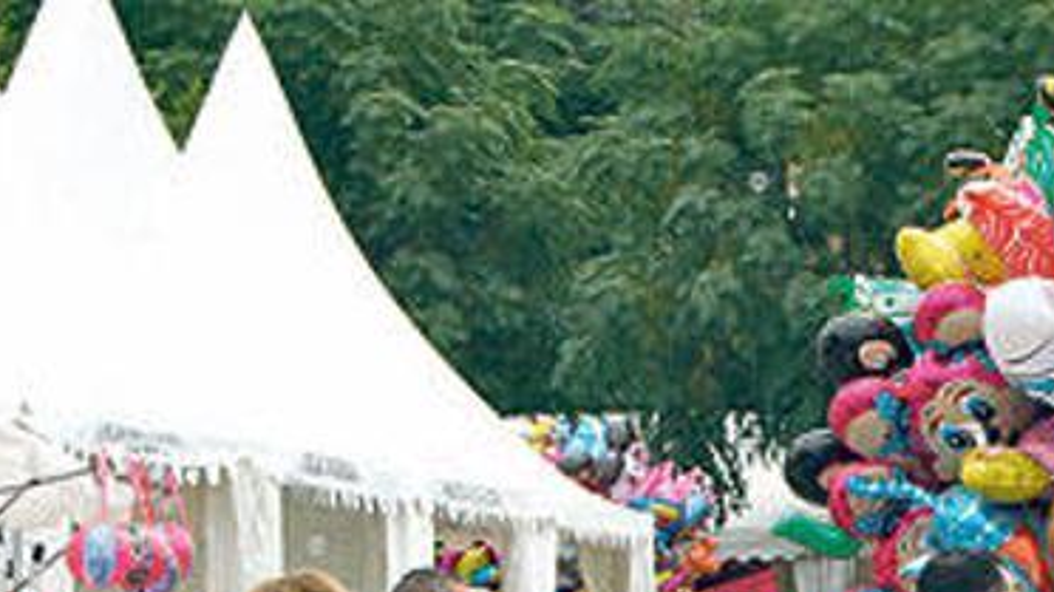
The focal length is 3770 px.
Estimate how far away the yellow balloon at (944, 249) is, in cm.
1239.8
